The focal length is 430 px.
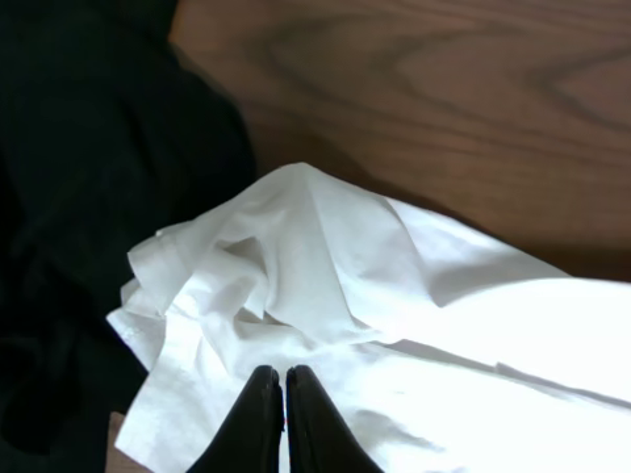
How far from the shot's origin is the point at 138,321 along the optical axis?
22.6 centimetres

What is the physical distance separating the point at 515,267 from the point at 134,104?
0.26 m

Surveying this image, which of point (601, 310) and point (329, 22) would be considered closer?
point (601, 310)

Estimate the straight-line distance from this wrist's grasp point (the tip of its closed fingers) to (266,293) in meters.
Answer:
0.11

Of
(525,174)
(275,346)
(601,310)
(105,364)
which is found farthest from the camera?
(525,174)

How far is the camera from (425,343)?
25.7 centimetres

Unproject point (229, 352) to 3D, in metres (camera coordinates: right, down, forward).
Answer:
(-0.041, 0.055, 0.199)

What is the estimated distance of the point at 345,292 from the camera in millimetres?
209

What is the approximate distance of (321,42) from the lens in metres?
0.30

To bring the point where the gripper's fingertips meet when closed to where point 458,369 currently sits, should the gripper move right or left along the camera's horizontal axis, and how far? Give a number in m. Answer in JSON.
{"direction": "right", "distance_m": 0.092}

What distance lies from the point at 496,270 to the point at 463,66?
0.478 feet

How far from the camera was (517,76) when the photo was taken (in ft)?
1.02

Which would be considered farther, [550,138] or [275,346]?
[550,138]

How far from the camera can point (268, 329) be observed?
212 mm

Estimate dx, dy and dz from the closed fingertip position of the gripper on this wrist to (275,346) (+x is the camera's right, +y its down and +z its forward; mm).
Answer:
(-13, 21, 119)

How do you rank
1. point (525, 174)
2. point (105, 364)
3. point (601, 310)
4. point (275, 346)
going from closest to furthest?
1. point (275, 346)
2. point (105, 364)
3. point (601, 310)
4. point (525, 174)

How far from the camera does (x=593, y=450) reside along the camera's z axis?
26.9 cm

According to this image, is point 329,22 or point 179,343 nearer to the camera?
point 179,343

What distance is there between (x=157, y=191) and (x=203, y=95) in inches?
2.70

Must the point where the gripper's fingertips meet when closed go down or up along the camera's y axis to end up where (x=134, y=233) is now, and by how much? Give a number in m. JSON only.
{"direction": "up", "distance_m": 0.036}

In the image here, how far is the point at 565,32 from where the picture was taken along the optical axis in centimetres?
32.1

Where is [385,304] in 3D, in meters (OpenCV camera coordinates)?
(0.034, 0.033, 0.213)

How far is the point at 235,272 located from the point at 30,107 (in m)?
0.18

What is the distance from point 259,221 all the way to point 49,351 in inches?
5.10

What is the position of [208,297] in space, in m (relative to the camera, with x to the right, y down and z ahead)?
(-0.050, 0.028, 0.195)

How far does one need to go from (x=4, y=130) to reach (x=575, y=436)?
0.40 metres

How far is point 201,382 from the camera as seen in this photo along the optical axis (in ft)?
0.73
